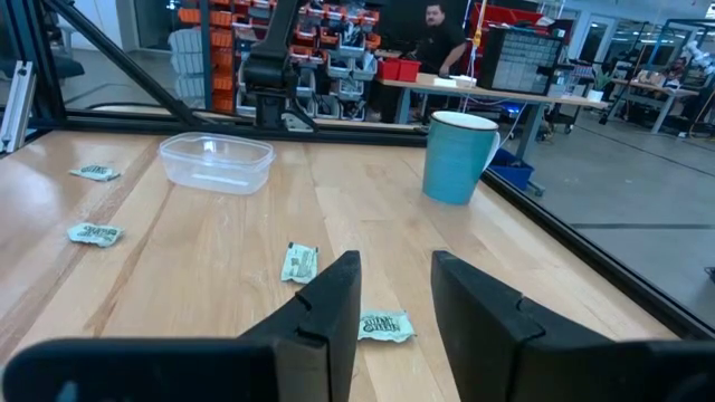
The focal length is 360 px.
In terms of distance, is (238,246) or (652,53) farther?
(652,53)

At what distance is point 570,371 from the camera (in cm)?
4.6

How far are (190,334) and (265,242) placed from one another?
0.441 ft

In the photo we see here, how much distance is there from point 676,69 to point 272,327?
243.95 inches

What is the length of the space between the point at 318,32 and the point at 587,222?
2162 mm

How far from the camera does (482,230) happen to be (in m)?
0.487

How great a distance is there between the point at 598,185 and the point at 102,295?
3.743 meters

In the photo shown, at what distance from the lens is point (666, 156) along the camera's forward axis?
14.385 ft

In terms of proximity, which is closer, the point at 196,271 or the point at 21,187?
the point at 196,271

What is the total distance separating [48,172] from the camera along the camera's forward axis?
0.468m

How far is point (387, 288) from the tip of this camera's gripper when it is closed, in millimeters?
250

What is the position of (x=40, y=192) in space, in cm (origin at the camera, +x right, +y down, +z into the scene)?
(-37.6, -1.2, 42.2)

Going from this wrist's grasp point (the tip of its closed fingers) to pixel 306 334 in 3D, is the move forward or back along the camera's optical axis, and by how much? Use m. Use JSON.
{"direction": "back", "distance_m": 0.050}

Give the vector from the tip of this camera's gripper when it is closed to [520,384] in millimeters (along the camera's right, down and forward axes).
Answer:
(16, 11, -51)

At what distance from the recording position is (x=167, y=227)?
1.284ft

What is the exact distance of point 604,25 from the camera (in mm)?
4591

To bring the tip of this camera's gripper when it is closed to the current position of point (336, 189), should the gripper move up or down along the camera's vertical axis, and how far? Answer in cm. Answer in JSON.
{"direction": "up", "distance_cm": 3.9}

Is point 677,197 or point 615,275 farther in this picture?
point 677,197

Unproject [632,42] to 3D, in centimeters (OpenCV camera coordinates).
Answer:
(350.4, -205.0, 458.3)

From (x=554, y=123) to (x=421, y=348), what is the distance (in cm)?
530.2

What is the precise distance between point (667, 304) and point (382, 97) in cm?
225.4

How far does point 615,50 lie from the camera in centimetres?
467.3

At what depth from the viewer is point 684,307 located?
13.84 inches

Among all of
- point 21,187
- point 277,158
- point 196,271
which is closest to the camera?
point 196,271

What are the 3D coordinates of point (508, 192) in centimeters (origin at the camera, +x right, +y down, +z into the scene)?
(24.1, -1.7, 58.1)

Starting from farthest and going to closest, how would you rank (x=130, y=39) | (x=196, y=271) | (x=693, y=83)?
1. (x=693, y=83)
2. (x=130, y=39)
3. (x=196, y=271)

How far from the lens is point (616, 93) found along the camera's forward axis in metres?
4.920
